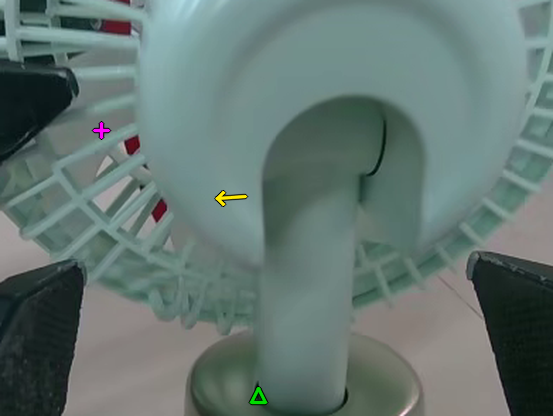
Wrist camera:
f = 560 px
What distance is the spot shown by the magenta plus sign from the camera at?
about 10.5 cm
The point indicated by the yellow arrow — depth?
about 7.0 cm
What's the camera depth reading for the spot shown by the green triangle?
about 11.1 cm
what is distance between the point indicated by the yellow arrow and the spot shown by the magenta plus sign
about 4.6 cm
